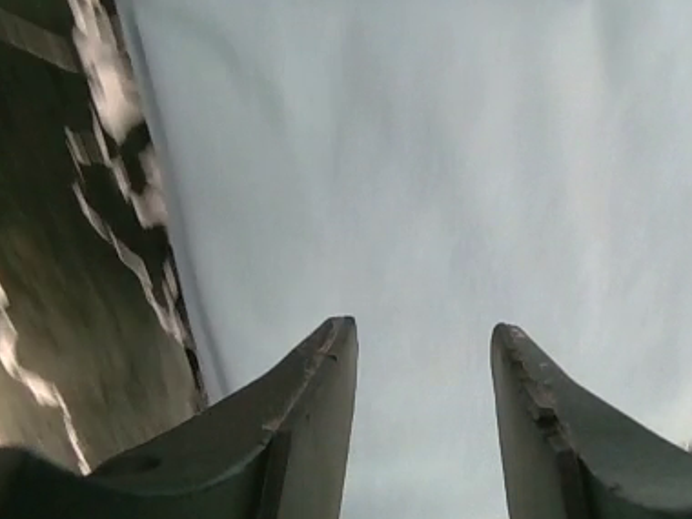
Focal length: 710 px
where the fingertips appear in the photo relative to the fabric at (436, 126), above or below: below
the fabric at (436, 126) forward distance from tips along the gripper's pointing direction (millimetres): 93
